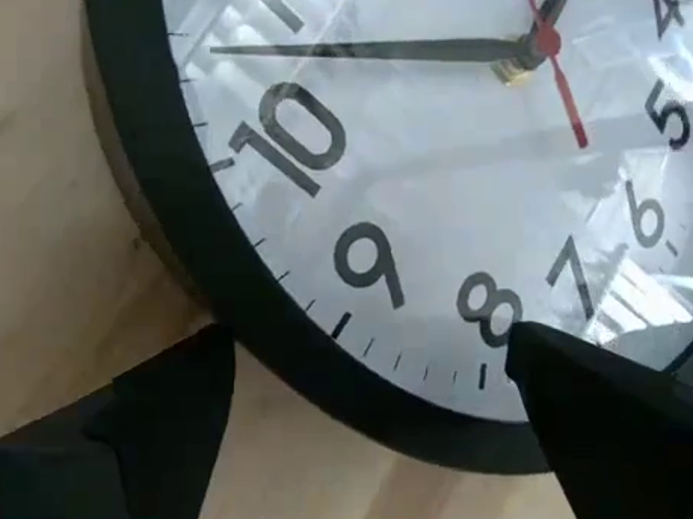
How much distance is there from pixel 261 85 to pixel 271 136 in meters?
0.011

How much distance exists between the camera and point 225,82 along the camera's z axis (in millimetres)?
104

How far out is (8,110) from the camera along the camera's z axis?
102 mm

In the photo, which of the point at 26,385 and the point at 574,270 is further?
the point at 574,270

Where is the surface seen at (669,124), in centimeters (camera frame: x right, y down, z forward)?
(11.0, -4.6, 16.8)

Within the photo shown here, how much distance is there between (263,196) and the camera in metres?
0.107

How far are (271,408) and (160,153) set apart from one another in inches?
2.65

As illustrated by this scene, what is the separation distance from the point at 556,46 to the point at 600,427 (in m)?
0.116

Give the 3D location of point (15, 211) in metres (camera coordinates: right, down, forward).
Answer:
(-0.070, -0.010, 0.101)

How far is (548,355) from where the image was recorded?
0.092 metres

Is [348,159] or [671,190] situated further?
[671,190]

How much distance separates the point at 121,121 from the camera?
0.294 ft

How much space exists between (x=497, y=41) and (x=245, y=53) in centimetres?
7.4

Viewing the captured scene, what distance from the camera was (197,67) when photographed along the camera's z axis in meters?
0.101

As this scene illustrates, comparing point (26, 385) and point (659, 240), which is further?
point (659, 240)

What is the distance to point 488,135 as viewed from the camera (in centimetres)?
13.6

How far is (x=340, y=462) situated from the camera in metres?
0.131

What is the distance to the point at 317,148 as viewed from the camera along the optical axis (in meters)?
0.114

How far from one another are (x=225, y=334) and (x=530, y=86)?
111 mm

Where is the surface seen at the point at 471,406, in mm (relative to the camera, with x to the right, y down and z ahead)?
(32, 38, 125)

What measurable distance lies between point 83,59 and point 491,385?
126 mm
